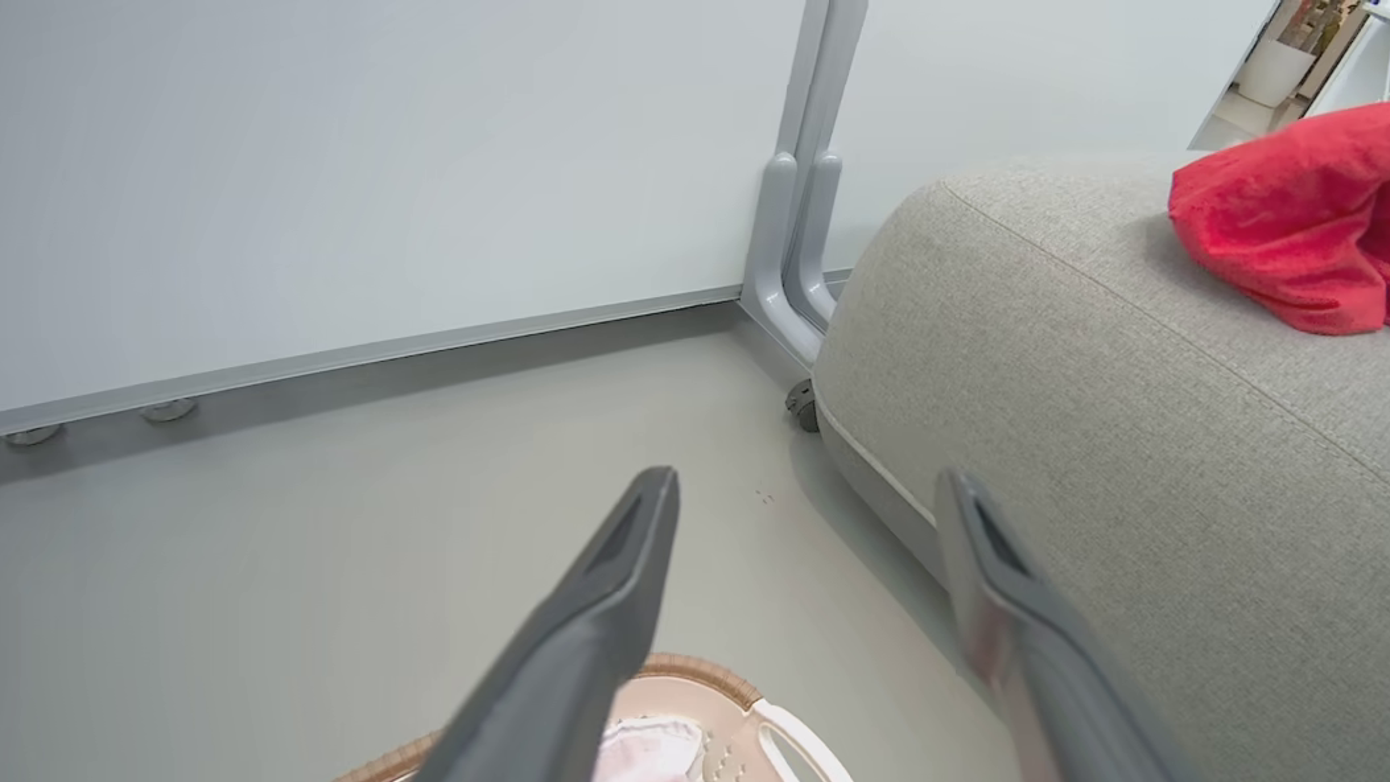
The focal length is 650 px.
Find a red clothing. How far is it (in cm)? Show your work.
Position in the image: (1318, 209)
Opposite edges: (1323, 115), (1341, 333)
Apparent size = sqrt((1341 - 1323)^2 + (333 - 115)^2) = 219 px
Actual size ≈ 11.9 cm
Distance from the camera = focal length * actual size / apparent size = 650 * 11.9 / 219 = 35.3 cm
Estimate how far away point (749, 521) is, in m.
0.625
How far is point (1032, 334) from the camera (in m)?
0.419
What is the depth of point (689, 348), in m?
0.795
